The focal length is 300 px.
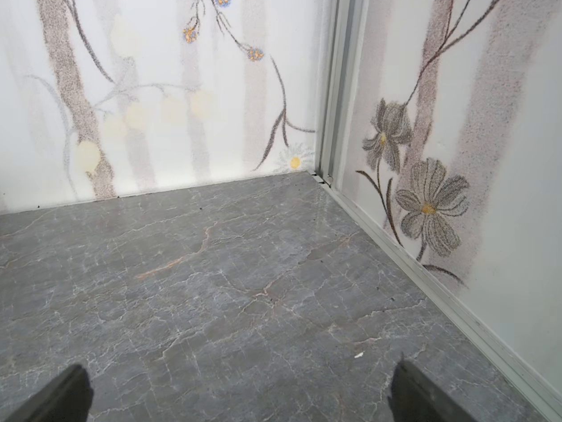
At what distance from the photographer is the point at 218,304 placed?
0.280 m

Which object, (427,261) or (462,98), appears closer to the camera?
(462,98)

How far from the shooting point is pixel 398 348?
26.1 cm

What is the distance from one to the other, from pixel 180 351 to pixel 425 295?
231 mm

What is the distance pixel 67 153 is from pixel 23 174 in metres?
0.071

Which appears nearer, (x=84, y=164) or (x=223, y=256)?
(x=223, y=256)

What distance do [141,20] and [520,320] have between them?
530 millimetres

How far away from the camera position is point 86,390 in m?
0.087

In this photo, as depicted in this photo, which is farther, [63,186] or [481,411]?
[63,186]

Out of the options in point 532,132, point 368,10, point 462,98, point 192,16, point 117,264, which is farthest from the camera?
point 368,10

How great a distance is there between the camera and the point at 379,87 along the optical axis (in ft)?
1.432

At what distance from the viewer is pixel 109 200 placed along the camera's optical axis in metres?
0.415

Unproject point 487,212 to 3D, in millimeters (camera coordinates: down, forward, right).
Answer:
(2, 332, 197)

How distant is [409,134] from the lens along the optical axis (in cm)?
40.4

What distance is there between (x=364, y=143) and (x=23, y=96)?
0.493 metres

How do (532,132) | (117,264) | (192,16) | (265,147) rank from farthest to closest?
(265,147)
(192,16)
(117,264)
(532,132)

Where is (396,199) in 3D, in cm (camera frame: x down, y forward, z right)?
(-1.5, 44.5, 15.4)

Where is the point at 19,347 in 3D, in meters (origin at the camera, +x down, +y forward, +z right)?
(0.108, 0.222, -0.221)

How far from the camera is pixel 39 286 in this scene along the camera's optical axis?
0.276 metres

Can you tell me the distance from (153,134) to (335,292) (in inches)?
13.49

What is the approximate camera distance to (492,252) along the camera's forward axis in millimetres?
335

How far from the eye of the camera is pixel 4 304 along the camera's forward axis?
25.5 cm

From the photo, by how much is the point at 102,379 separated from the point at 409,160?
0.398 metres
